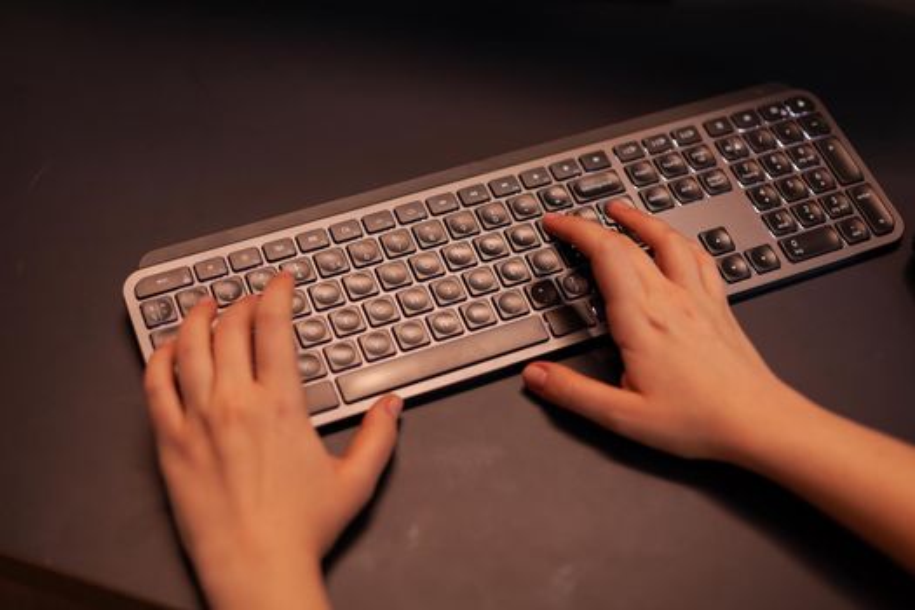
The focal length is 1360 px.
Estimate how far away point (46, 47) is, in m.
0.85
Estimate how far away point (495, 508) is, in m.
0.70
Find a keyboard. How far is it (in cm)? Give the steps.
Position in the image: (501, 258)
Edge pixels: (135, 332), (867, 169)
Size in pixels = √((867 − 135)² + (332 − 169)²) = 750 px
True size ≈ 42.1 cm
Distance from the camera = focal length × true size / size in pixels = 1360 × 42.1 / 750 = 76.3 cm
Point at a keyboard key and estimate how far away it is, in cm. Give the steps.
Position in the image: (441, 359)
Edge pixels: (340, 391), (542, 328)
Size in pixels = √((542 − 340)² + (391 − 328)²) = 212 px
True size ≈ 11.3 cm
Distance from the camera = focal length × true size / size in pixels = 1360 × 11.3 / 212 = 72.5 cm
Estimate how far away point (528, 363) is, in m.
0.74
